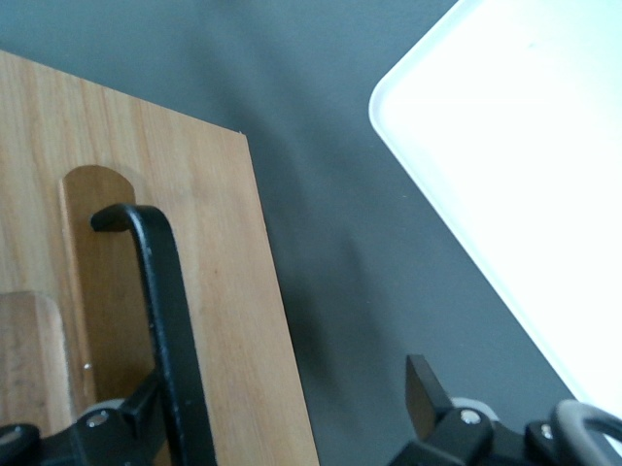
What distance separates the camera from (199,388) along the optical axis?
0.120 m

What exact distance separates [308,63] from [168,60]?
0.798 ft

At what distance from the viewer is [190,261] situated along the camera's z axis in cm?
20.6

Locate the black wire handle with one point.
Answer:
(165, 311)

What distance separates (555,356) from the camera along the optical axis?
29.1cm

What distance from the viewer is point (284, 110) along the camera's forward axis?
0.426 m

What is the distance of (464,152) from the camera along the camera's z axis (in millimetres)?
325

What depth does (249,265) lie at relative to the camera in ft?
0.791

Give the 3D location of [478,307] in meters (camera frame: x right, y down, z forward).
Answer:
(0.141, 0.064, 0.323)

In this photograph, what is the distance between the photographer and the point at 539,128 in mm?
295

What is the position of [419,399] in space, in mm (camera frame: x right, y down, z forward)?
(33, 53, 118)

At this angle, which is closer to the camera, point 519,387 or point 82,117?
point 82,117

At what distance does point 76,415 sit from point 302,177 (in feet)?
1.050

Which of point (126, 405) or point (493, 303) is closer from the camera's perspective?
point (126, 405)

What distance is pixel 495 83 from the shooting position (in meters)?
0.311

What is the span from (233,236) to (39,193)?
10.7cm

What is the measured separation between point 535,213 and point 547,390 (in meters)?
0.143

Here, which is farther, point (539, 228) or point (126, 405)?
point (539, 228)
